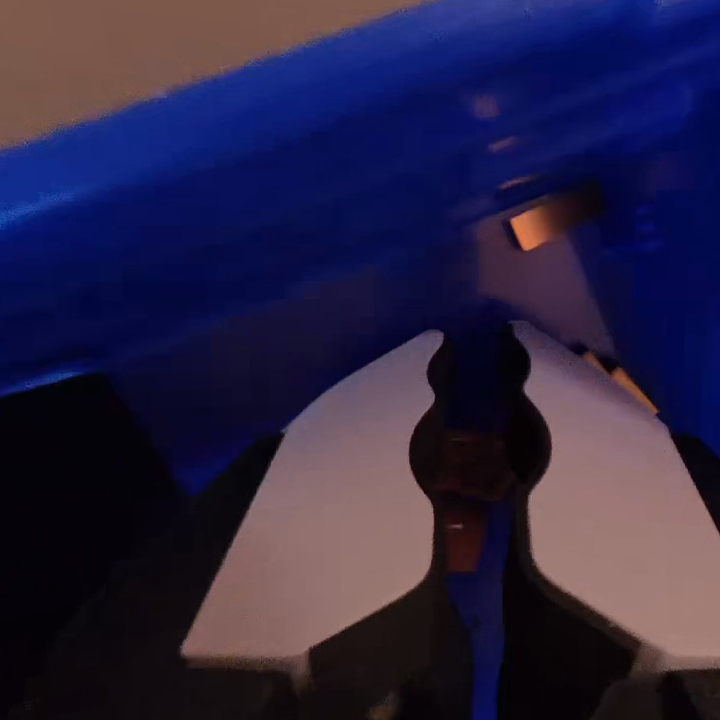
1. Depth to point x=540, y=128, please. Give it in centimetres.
7.2 centimetres from the camera.
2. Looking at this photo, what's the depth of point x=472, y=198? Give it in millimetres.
Roughly 107 millimetres from the viewpoint.
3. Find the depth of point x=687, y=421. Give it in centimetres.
Somewhere near 13.4 centimetres.
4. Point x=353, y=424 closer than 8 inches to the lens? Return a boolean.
true
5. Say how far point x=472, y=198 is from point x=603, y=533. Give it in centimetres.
Straight line: 6.5 centimetres.
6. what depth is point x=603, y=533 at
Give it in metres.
Depth: 0.071 metres.
